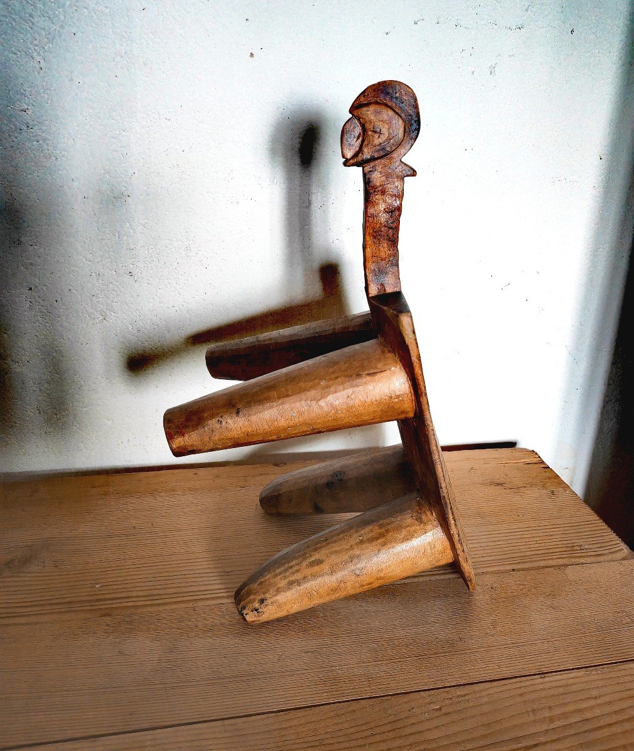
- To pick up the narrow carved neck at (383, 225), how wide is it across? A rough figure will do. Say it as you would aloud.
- Twenty-seven millimetres
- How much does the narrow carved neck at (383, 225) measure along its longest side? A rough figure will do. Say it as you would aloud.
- One hundred millimetres
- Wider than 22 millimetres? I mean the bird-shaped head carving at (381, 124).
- Yes
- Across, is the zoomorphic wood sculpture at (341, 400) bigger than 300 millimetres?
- No
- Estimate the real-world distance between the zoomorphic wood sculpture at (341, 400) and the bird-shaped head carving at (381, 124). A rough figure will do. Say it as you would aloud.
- One hundred ninety-nine millimetres
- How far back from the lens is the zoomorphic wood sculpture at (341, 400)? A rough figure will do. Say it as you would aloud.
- Five hundred fifty-six millimetres
